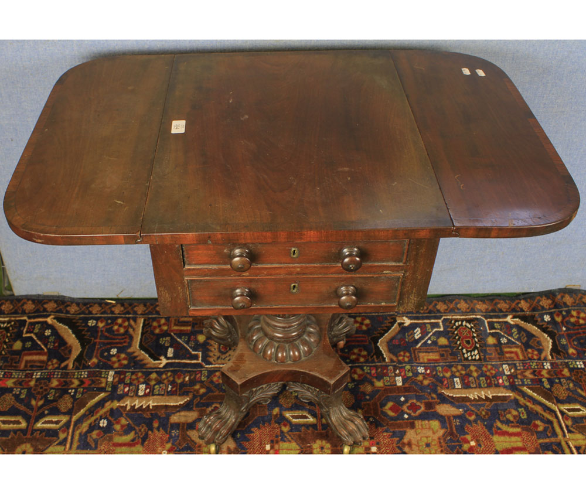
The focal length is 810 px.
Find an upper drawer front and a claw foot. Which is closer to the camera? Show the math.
Upper drawer front: at (297, 253), depth ≈ 127.4 cm
Claw foot: at (232, 412), depth ≈ 161.6 cm
Comparison: 127.4 < 161.6
Closer: upper drawer front
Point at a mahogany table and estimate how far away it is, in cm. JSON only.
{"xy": [287, 194], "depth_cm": 123.5}
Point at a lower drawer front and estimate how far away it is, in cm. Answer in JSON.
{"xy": [294, 290], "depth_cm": 133.0}
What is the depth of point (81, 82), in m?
1.437
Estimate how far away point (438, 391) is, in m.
1.722
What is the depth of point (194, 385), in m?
1.726
